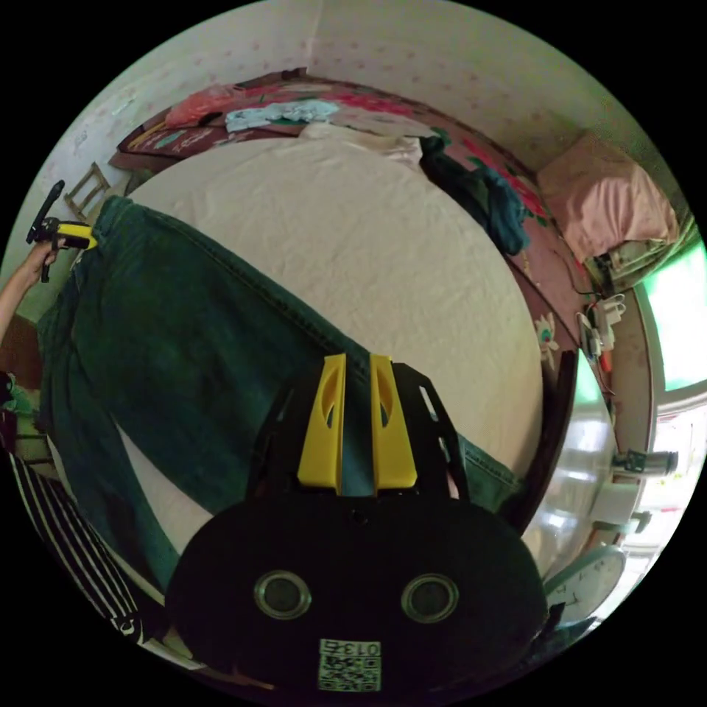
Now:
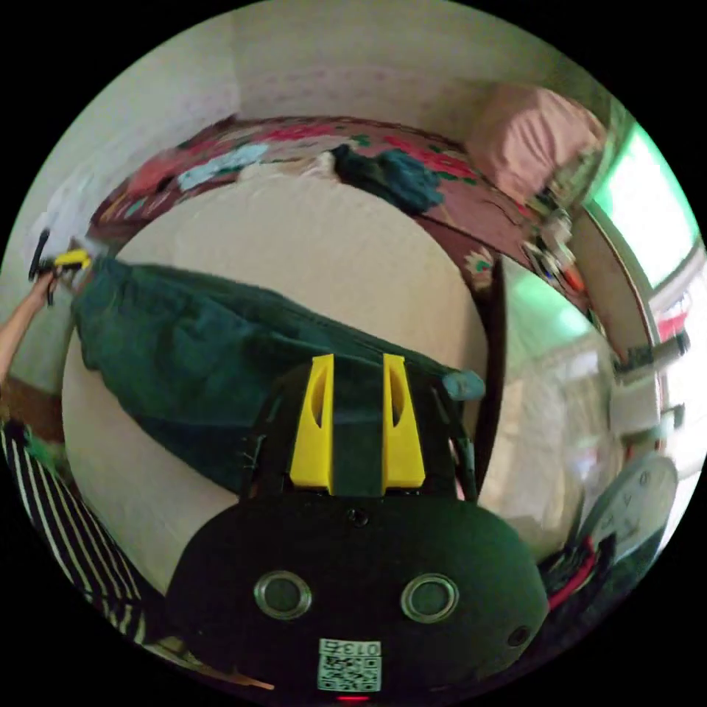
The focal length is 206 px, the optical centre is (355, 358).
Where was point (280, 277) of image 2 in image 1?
[363, 317]
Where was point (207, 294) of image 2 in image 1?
[246, 317]
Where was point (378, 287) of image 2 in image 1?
[474, 366]
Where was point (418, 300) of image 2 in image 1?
[504, 390]
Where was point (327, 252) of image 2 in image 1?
[426, 295]
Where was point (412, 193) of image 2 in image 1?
[509, 231]
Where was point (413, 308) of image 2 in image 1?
[499, 400]
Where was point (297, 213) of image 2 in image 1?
[387, 212]
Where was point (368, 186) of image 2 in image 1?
[466, 204]
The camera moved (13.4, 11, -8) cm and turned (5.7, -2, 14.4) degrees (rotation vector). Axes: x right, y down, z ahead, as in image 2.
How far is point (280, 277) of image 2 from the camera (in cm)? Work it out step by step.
In image 1: (363, 317)
Lens distortion: too large to triangulate
Depth: about 31.7 cm
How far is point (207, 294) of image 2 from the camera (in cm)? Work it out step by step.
In image 1: (246, 317)
Lens distortion: too large to triangulate
Depth: about 28.0 cm
